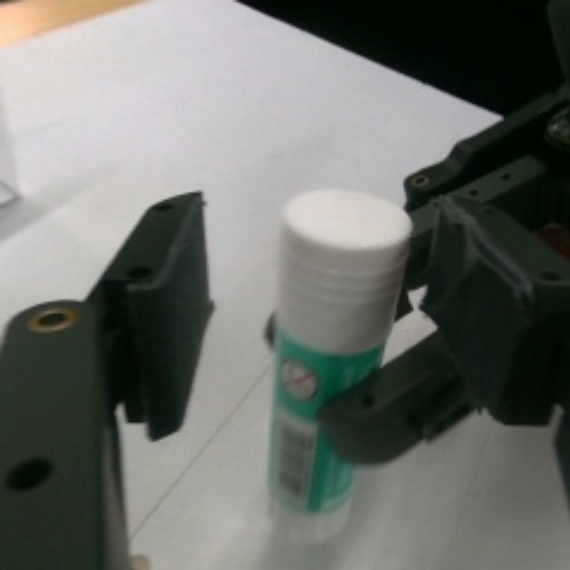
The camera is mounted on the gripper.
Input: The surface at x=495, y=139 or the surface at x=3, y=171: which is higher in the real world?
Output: the surface at x=495, y=139
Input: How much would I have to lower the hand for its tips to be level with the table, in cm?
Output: 11.1 centimetres
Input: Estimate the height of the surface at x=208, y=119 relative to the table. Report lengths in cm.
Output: 0.0 centimetres
